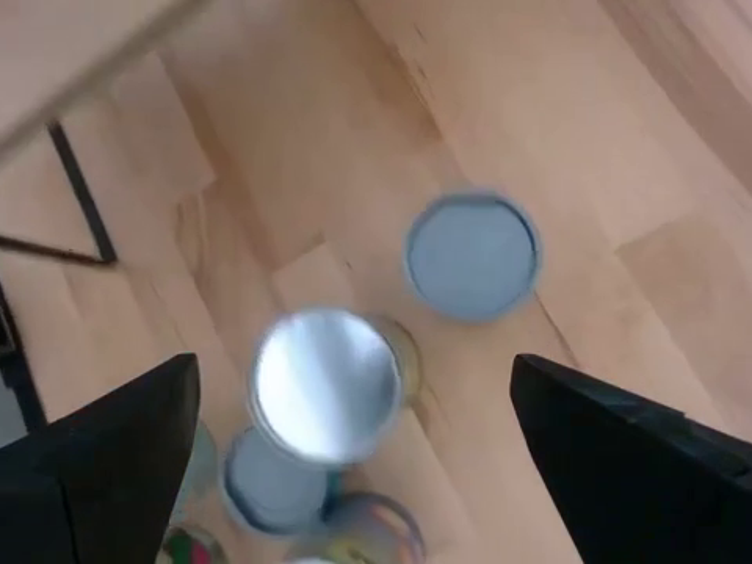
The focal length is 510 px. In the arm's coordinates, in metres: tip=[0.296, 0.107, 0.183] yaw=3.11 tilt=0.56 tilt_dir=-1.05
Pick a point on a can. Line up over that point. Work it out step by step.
Can: pixel (370, 533)
Spot straight below the gripper: (438, 354)
Offset right in the image ≈ -0.027 m
Offset up in the image ≈ -0.084 m
Image right, in the arm's axes = (cos(yaw), sin(yaw)) = (cos(3.11), sin(3.11)) = (-1.000, 0.032)
Image up, in the arm's axes = (-sin(yaw), cos(yaw)) = (-0.032, -1.000)
Move = offset right * image right + offset up * image up = -0.027 * (-1.000, 0.032) + (-0.084) * (-0.032, -1.000) = (0.030, 0.083) m
New position = tip + move = (0.296, 0.107) + (0.030, 0.083) = (0.326, 0.190) m
Length of the move = sqrt(0.030^2 + 0.083^2) = 0.088 m
Lined up to begin with (within 0.02 m)? 0.088 >= 0.02, so no
